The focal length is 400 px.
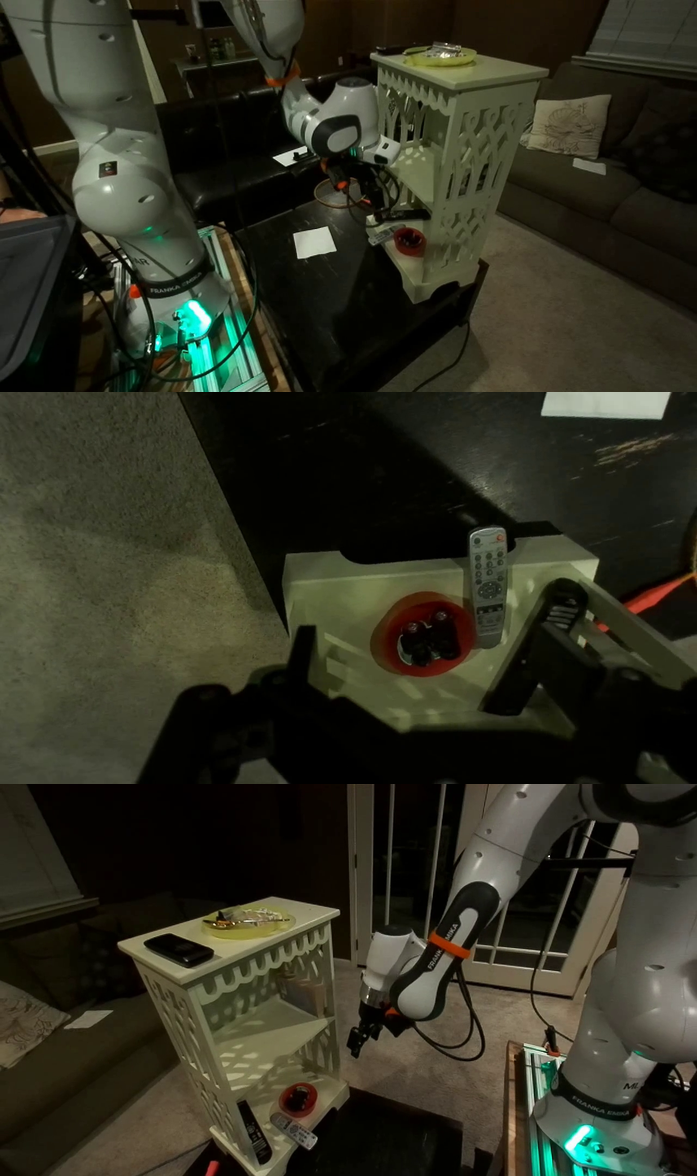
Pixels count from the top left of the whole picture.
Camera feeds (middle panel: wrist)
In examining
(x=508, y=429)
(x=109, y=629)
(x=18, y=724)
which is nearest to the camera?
(x=508, y=429)

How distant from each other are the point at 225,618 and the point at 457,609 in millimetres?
777

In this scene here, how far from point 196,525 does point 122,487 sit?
17.6 cm

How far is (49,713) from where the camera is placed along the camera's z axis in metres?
1.225

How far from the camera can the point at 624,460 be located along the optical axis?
0.552 meters

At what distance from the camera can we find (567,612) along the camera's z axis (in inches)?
20.70

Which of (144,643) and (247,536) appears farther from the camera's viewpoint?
(144,643)

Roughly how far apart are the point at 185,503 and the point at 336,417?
585 mm

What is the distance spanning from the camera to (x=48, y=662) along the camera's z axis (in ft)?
3.713

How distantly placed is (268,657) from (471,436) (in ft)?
2.877

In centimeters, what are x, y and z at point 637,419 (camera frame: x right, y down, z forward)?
(37.5, -22.5, 52.6)

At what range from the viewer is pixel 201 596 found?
106.9cm

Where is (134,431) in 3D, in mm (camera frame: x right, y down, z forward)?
(-465, -341, 859)

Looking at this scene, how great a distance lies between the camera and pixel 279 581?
0.599 metres

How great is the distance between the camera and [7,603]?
1030 millimetres

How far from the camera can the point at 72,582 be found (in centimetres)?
101.7

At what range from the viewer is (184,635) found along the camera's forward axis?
1.122m

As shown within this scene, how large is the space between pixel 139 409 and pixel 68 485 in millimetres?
248

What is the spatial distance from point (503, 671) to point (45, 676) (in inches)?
49.17

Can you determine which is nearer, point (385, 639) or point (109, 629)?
point (385, 639)

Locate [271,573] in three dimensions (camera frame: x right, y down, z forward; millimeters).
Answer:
(-118, -24, 592)

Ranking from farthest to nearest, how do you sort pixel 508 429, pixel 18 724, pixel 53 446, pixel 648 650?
pixel 18 724
pixel 53 446
pixel 508 429
pixel 648 650

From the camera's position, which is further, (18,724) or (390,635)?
(18,724)
